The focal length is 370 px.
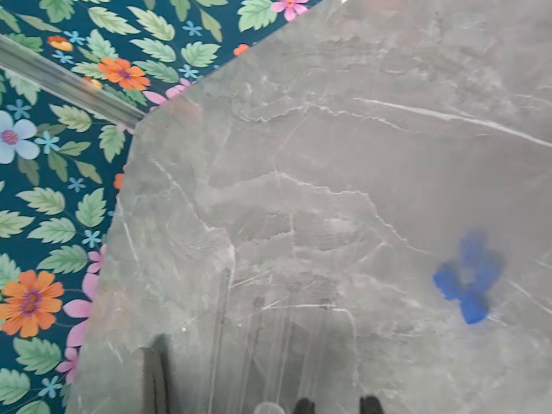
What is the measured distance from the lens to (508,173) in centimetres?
25.9

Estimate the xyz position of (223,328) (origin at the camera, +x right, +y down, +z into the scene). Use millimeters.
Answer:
(-56, 131, 438)

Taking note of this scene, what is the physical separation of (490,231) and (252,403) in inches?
10.72

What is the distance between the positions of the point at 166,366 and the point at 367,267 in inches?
12.27

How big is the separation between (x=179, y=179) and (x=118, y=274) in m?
0.193

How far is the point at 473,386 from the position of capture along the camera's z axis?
235 mm

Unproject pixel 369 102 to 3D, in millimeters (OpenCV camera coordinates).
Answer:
(103, -104, 383)

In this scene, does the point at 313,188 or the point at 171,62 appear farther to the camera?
the point at 171,62

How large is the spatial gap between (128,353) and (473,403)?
19.19 inches

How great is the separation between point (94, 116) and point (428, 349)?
80.5 cm

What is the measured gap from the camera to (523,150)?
257 millimetres

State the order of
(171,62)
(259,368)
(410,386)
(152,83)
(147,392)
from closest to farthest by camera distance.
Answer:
(410,386) < (259,368) < (147,392) < (171,62) < (152,83)

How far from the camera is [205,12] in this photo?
59.3 centimetres

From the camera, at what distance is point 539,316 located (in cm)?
21.9

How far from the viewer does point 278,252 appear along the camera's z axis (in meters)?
0.412

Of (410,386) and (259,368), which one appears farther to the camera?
(259,368)

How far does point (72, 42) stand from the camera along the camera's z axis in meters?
0.697

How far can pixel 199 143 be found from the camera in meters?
0.621

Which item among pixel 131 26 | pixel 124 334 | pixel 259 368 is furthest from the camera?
pixel 131 26

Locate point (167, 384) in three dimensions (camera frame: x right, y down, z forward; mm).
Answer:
(-131, 207, 483)

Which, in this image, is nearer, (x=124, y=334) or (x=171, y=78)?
(x=124, y=334)

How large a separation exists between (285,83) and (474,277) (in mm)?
346

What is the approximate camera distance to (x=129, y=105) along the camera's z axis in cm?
84.8
